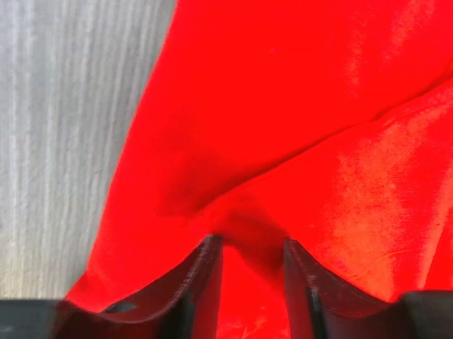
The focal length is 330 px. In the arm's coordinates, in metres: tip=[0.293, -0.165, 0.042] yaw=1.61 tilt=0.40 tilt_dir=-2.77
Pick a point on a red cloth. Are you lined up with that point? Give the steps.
Red cloth: pixel (354, 127)
Where the gripper would land: (256, 227)
Error right in the picture ≈ 0.040 m
Error up in the picture ≈ 0.049 m
Picture right, in the arm's axes = (cos(yaw), sin(yaw)) = (cos(1.61), sin(1.61)) = (-0.039, 0.999)
Picture up, in the arm's axes = (-sin(yaw), cos(yaw)) = (-0.999, -0.039)
Move = error right × picture right + error up × picture up = 0.040 × (-0.039, 0.999) + 0.049 × (-0.999, -0.039) = (-0.051, 0.038) m
Goal = tip + move = (0.293, -0.165) + (-0.051, 0.038) = (0.242, -0.127) m
Distance to move = √((-0.051)² + 0.038²) = 0.064 m
Lined up (within 0.02 m)? 0.064 ≥ 0.02, so no
